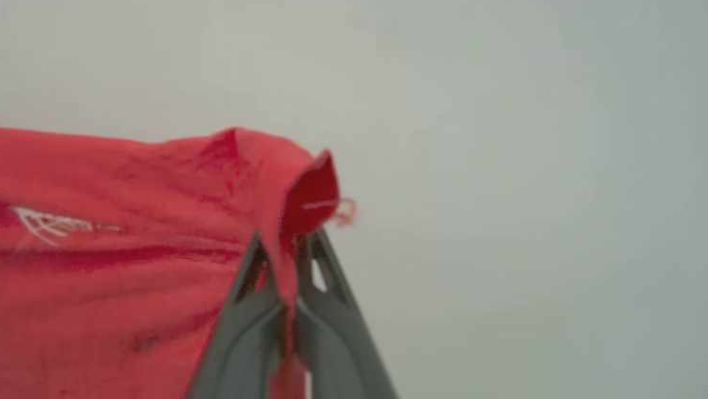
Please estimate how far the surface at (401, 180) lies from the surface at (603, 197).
14.5 centimetres.

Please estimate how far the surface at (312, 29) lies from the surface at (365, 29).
3.7 centimetres.

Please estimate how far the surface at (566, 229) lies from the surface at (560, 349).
10.5 centimetres.

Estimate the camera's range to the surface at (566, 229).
37.1 centimetres.

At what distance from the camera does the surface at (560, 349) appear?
40.2 centimetres.

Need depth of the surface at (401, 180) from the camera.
36.2 centimetres.

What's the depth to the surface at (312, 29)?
33.3 centimetres.

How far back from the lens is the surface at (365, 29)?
33.4 centimetres.

